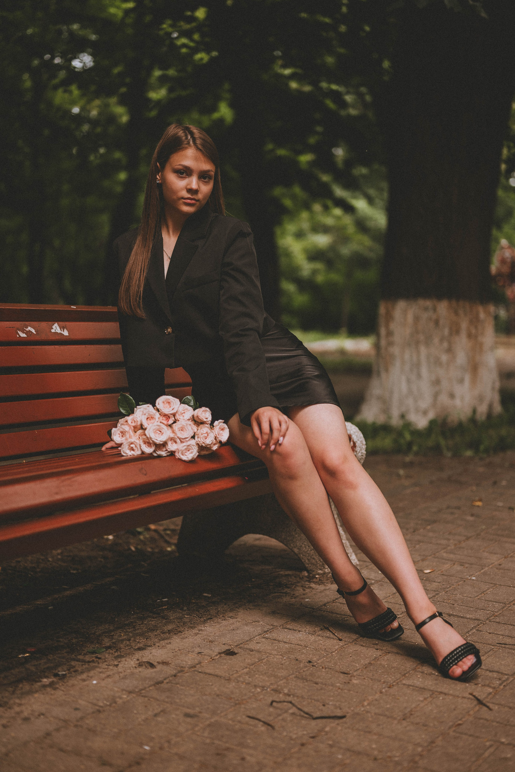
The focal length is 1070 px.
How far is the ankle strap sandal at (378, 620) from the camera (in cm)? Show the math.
Edge pixels: (361, 577), (398, 638)
Real span ≈ 17.5 cm
Span in pixels = √((398 - 361)² + (638 - 577)²) = 71 px
Depth = focal length × real span / span in pixels = 1070 × 17.5 / 71 = 263.7 cm
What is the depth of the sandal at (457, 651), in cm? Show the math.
Edge pixels: (424, 619), (471, 674)
Real span ≈ 16.2 cm
Span in pixels = √((471 - 424)² + (674 - 619)²) = 72 px
Depth = focal length × real span / span in pixels = 1070 × 16.2 / 72 = 240.8 cm
